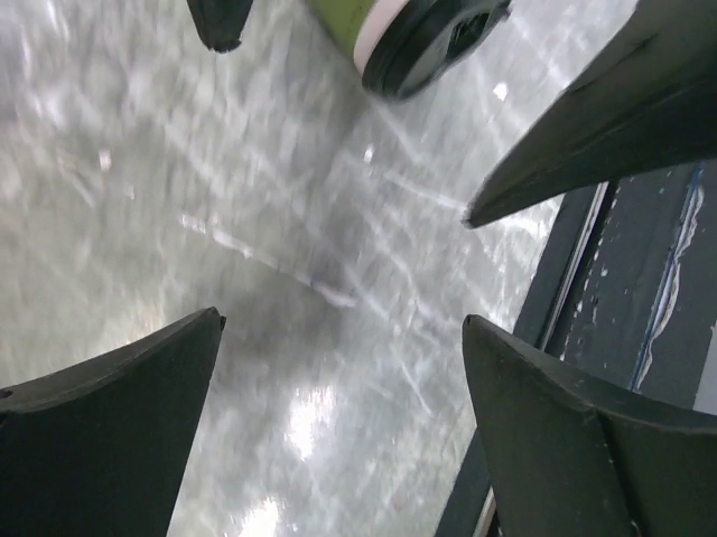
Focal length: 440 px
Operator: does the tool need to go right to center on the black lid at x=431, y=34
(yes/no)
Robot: Yes.
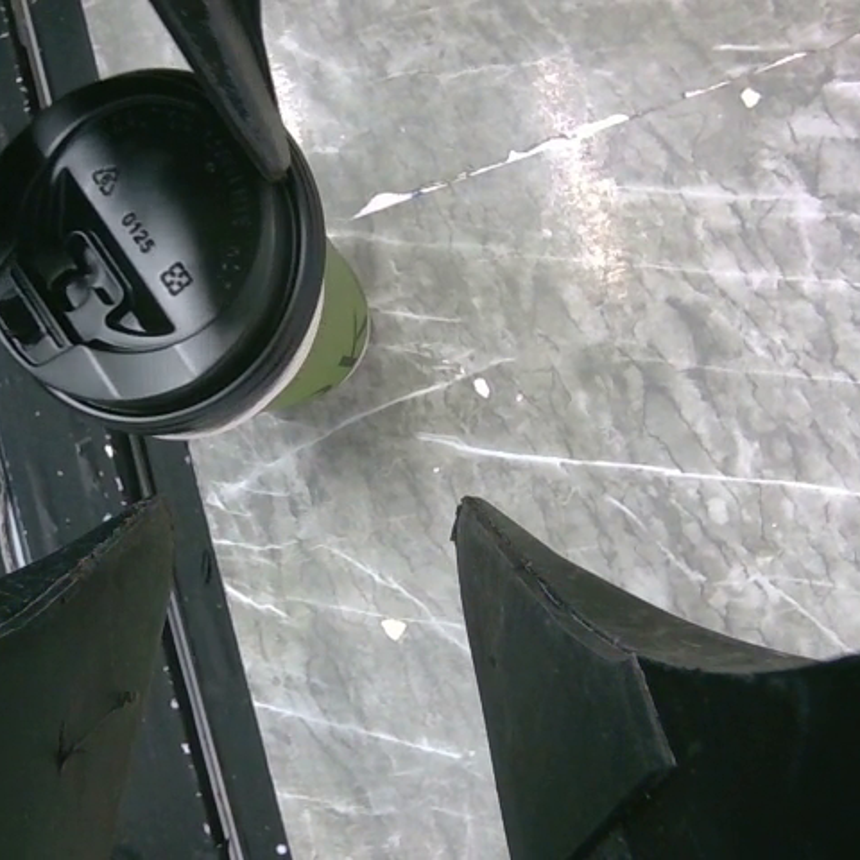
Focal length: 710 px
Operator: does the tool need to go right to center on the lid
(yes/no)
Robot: No.
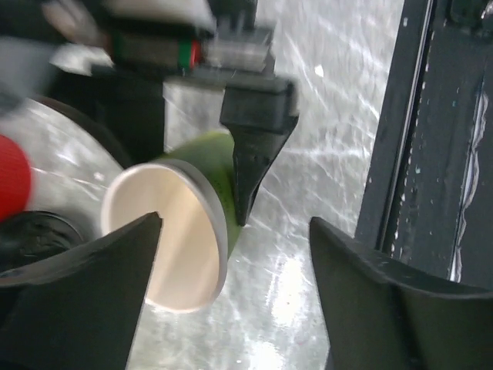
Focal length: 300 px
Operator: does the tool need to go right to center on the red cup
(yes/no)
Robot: No.
